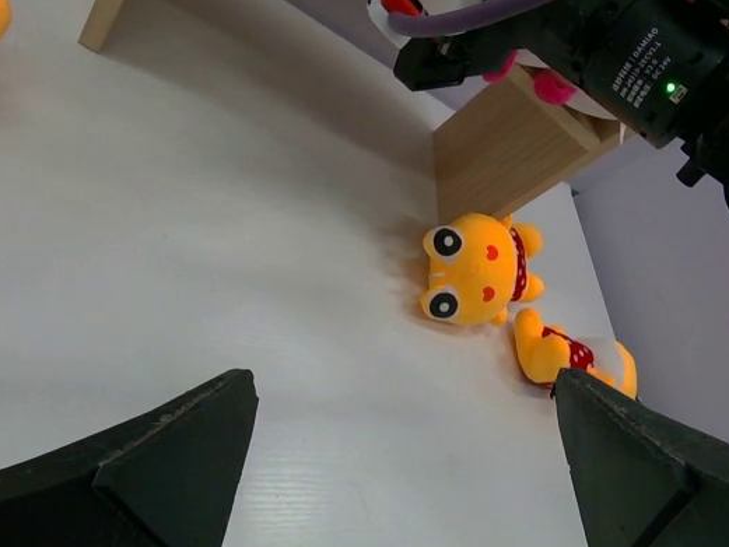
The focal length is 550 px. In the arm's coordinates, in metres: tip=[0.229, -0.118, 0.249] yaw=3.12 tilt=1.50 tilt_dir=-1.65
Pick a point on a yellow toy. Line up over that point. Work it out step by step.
Yellow toy: at (480, 255)
Where the gripper would land: (110, 532)
Offset right in the picture: about 0.233 m
Offset up in the picture: about 0.282 m
Picture right, in the arm's axes = (cos(yaw), sin(yaw)) = (cos(3.12), sin(3.12)) = (-1.000, 0.022)
Picture up, in the arm's axes = (-sin(yaw), cos(yaw)) = (-0.022, -1.000)
Move = offset right * picture right + offset up * picture up = 0.233 * (-1.000, 0.022) + 0.282 * (-0.022, -1.000) = (-0.239, -0.277) m
New position = tip + move = (0.229, -0.118) + (-0.239, -0.277) = (-0.010, -0.395) m
Length of the move = sqrt((-0.239)^2 + (-0.277)^2) = 0.366 m
Already lined up (within 0.02 m)? 0.366 >= 0.02, so no
